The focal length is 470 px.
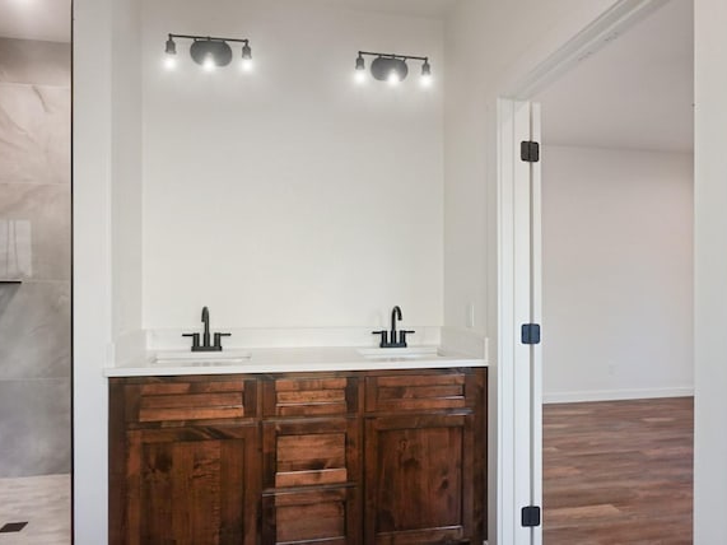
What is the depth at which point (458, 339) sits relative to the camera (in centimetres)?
262

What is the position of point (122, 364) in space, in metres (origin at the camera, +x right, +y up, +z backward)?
(-1.08, -0.41, -2.07)

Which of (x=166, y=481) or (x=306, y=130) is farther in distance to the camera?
(x=306, y=130)

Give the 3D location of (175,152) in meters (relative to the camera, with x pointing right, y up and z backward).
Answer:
(-1.06, 0.68, -2.60)

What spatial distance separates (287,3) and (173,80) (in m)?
0.81

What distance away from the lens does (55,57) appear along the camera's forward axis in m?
2.52

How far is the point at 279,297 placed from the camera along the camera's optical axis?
2721 mm

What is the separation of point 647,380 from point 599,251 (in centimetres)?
160

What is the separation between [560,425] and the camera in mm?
4355

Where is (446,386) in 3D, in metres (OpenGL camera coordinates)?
(0.40, -0.55, -2.27)

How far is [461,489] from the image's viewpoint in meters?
2.26

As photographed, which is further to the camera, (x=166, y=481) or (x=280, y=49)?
(x=280, y=49)

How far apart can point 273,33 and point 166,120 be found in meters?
0.81

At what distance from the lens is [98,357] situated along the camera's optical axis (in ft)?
6.48

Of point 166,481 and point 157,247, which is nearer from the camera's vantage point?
point 166,481

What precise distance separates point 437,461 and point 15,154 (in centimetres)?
276

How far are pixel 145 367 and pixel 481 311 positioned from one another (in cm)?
160

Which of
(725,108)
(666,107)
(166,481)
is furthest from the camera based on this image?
(666,107)

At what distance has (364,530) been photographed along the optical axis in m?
2.15

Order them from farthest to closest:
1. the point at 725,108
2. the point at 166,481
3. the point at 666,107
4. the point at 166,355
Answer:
the point at 666,107, the point at 166,355, the point at 166,481, the point at 725,108

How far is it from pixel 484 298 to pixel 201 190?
5.43 ft

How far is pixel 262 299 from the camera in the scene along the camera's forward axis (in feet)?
8.87

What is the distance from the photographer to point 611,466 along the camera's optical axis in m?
3.46
